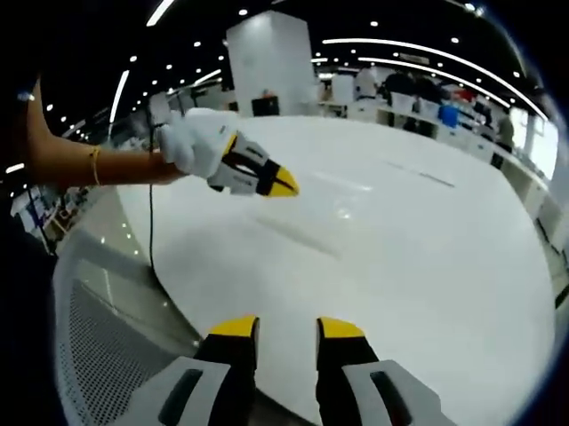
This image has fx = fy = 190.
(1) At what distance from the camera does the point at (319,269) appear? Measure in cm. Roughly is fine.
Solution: 24 centimeters
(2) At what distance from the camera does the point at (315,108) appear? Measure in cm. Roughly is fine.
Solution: 256 centimeters
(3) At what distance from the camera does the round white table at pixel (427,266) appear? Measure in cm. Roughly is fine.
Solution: 21 centimeters
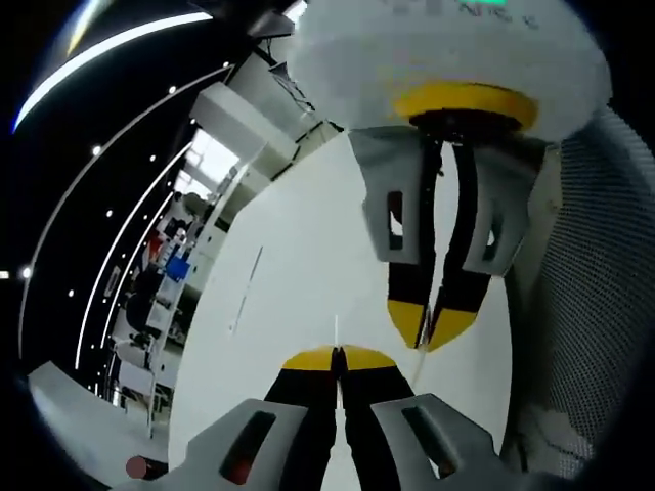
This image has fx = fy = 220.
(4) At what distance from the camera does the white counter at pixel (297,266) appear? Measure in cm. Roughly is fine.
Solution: 46 centimeters
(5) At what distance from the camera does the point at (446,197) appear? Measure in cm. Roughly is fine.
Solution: 28 centimeters
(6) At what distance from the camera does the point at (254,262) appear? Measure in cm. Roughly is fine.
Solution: 65 centimeters
